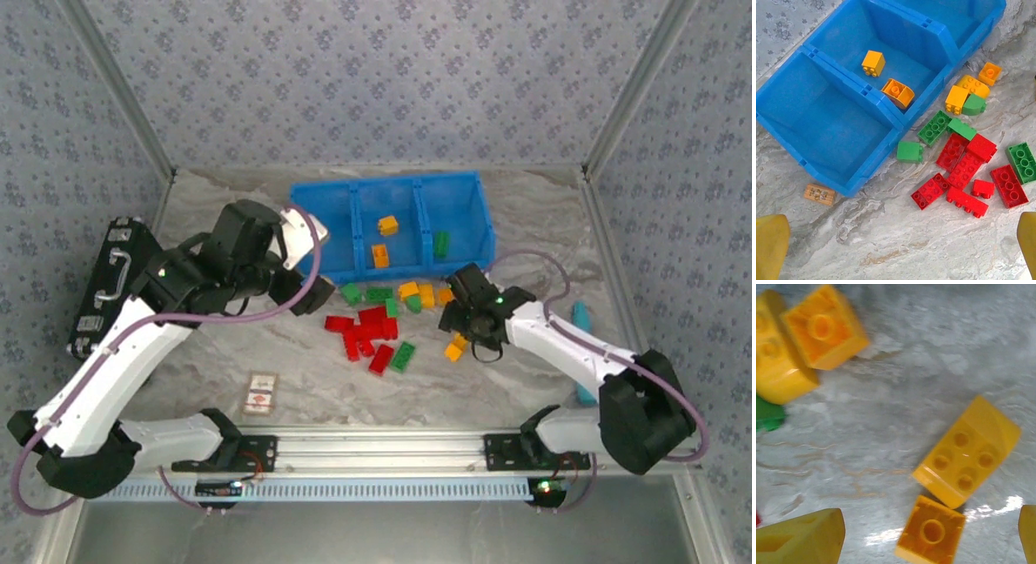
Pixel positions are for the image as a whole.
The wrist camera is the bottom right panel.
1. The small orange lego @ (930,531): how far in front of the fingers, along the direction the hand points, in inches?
About 1.1 inches.
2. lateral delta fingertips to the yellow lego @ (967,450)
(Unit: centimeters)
Right 1.9 centimeters.
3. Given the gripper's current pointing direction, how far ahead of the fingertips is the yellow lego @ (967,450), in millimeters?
About 37 millimeters.
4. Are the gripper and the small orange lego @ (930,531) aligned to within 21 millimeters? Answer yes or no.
No.
